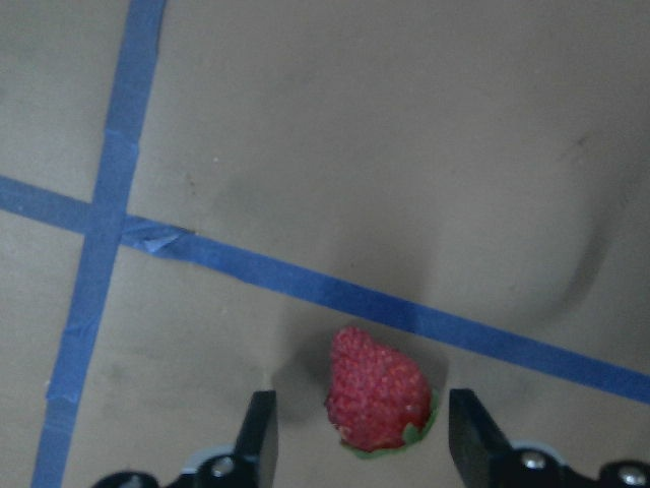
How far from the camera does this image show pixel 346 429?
0.130 meters

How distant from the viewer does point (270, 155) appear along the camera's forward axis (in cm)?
13.2

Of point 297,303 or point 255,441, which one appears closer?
point 255,441

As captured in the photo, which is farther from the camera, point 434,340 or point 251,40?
point 434,340

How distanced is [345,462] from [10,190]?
0.134 metres

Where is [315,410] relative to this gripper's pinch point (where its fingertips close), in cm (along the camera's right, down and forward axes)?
(-1.6, -0.4, -0.6)

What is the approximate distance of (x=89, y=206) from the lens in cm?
13.5

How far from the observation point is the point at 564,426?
6.21 inches

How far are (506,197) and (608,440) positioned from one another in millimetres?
94

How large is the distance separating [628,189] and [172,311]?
140 millimetres

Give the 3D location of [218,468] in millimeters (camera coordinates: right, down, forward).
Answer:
(-25, 51, 108)

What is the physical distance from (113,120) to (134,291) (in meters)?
0.050

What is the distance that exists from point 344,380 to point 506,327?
0.180 feet

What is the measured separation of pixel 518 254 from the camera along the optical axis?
0.142 metres

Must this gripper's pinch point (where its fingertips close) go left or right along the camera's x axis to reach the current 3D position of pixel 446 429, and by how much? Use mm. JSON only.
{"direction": "right", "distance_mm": 28}

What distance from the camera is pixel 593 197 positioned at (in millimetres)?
138

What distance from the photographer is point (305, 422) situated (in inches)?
6.11

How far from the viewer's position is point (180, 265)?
0.140 meters

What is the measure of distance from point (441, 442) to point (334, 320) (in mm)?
58

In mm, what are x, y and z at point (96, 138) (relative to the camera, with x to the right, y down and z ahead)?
(-63, -30, 130)

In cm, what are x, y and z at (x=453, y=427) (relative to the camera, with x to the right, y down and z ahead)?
(4.1, 5.8, 15.1)

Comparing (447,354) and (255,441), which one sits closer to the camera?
(255,441)

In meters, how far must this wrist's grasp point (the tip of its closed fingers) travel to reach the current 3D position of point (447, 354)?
0.037

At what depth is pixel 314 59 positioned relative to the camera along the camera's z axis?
12.6cm
